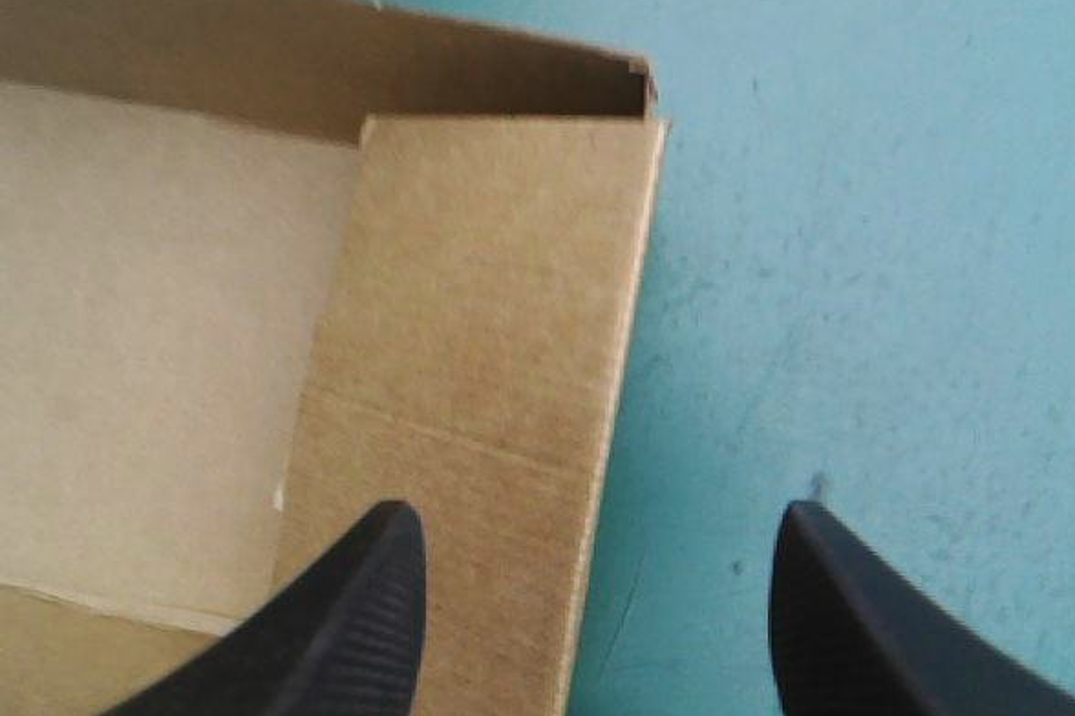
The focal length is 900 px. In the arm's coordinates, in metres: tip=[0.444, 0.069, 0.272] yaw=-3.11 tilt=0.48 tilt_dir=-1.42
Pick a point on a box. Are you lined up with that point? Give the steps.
Box: pixel (322, 238)
Spot straight below the gripper: (617, 484)
Offset right in the picture ≈ -0.104 m
Offset up in the picture ≈ 0.084 m
Picture right, in the arm's axes = (cos(yaw), sin(yaw)) = (cos(-3.11), sin(-3.11)) = (-1.000, -0.032)
Picture up, in the arm's axes = (-sin(yaw), cos(yaw)) = (0.032, -1.000)
Move = offset right × picture right + offset up × picture up = -0.104 × (-1.000, -0.032) + 0.084 × (0.032, -1.000) = (0.107, -0.081) m
Goal = tip + move = (0.444, 0.069) + (0.107, -0.081) = (0.551, -0.012) m
Distance to move = √(0.107² + (-0.081)²) = 0.134 m
Lined up (within 0.02 m)? 0.134 ≥ 0.02, so no
